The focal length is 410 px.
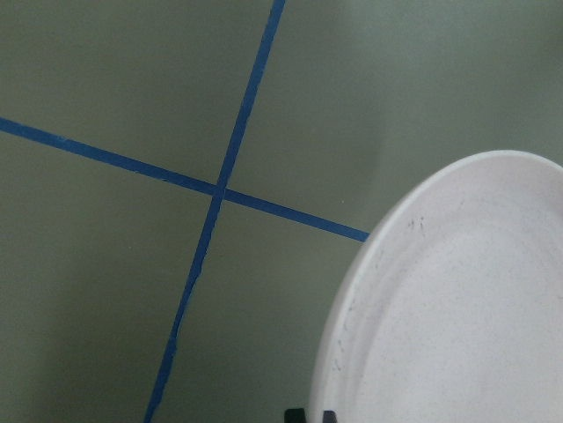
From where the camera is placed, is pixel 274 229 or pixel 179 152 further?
pixel 274 229

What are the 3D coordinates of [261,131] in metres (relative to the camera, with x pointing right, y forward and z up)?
(-0.018, 0.369, 0.074)

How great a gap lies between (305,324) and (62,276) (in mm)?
220

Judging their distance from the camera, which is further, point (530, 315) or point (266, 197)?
point (266, 197)

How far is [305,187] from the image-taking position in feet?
1.26

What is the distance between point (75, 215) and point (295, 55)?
0.774 feet

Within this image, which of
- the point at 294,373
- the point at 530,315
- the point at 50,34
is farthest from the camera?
the point at 294,373

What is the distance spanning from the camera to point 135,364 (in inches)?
14.19

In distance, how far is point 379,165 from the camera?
1.304 ft

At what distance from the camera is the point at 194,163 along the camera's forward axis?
35.9 centimetres

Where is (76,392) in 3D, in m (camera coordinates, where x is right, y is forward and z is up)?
(-0.177, 0.352, -0.154)

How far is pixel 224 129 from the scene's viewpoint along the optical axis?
0.36m

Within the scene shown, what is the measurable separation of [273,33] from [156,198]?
179 mm

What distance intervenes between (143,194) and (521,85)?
0.39 m

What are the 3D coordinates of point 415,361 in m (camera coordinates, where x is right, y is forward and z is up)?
(0.066, 0.202, -0.073)

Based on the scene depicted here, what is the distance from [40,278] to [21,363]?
0.240ft

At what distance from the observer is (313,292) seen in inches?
15.49

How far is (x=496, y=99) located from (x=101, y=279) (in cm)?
41.9

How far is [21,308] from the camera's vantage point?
337 mm

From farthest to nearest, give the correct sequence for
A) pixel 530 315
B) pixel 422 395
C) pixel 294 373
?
pixel 294 373 > pixel 530 315 > pixel 422 395

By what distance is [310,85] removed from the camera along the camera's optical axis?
1.233ft

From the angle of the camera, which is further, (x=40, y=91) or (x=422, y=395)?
(x=40, y=91)

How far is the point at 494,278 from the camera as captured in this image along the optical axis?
0.22m
